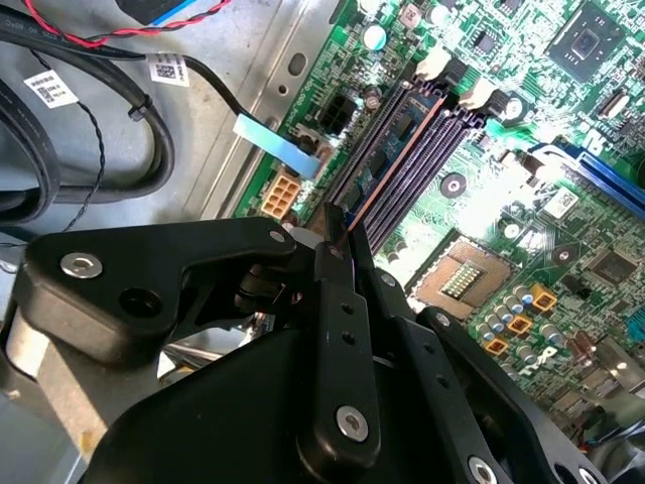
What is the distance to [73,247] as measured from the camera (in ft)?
0.237

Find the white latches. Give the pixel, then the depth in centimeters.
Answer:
(474,96), 14.4 centimeters

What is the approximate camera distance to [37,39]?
13.1 centimetres

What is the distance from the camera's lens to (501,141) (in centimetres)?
17.3

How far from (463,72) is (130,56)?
0.399 ft

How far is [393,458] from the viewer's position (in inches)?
2.61

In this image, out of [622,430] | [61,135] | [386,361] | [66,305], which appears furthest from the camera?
[622,430]

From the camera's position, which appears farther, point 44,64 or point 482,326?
point 482,326

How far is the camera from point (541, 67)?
159mm

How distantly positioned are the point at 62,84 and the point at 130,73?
0.084ft

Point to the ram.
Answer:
(403,141)

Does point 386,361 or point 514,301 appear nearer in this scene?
point 386,361

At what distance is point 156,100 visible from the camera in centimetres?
17.2

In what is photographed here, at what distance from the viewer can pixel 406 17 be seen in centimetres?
14.6

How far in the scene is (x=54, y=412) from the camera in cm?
6.9

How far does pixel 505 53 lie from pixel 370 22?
55mm

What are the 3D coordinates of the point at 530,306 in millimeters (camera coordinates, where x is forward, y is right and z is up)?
(216, 114, -35)

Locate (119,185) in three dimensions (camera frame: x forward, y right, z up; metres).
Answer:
(0.186, -0.095, 0.026)

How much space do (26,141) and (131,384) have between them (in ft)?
0.402
